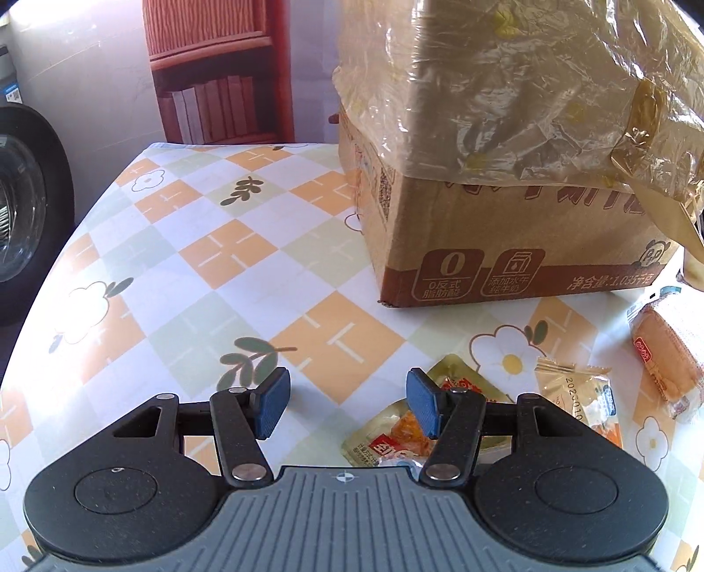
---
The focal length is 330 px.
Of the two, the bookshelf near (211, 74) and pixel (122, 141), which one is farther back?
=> Pixel (122, 141) is further.
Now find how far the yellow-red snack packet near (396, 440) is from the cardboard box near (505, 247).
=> Roughly 4.5 inches in a straight line.
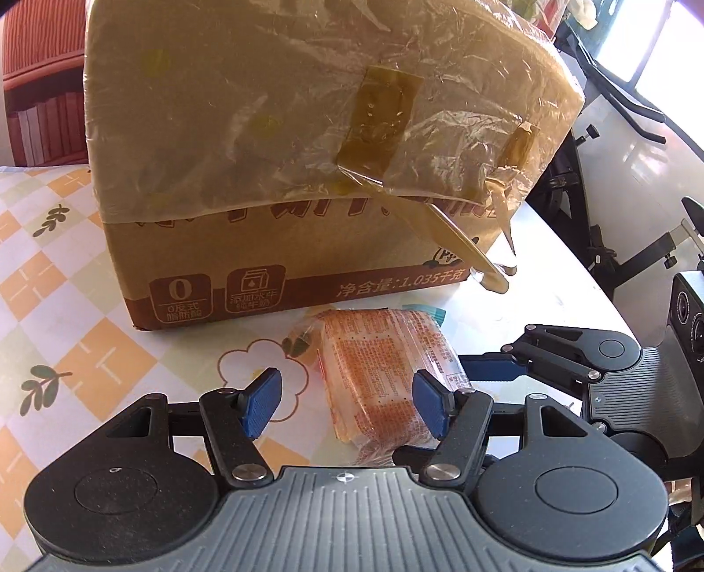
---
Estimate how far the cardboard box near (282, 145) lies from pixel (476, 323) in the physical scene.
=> approx 9.0 inches
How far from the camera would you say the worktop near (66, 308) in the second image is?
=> Maybe 6.7 inches.
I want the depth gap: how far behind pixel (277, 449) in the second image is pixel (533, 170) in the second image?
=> That's about 1.5 inches.
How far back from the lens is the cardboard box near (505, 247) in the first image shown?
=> Approximately 6.3 inches.
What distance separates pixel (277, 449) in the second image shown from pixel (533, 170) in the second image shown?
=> Best guess: 10.1 inches.
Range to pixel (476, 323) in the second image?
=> Its depth is about 11.0 inches.
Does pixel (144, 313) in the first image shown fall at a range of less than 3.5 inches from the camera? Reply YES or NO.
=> NO
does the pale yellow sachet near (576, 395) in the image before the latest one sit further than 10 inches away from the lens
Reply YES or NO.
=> NO
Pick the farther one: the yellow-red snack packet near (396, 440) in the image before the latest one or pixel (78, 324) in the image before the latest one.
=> The more distant is pixel (78, 324) in the image before the latest one.
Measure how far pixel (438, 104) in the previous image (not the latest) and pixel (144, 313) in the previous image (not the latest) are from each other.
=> It's about 8.0 inches.
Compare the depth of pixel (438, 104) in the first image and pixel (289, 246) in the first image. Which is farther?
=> Pixel (289, 246) in the first image, by depth.
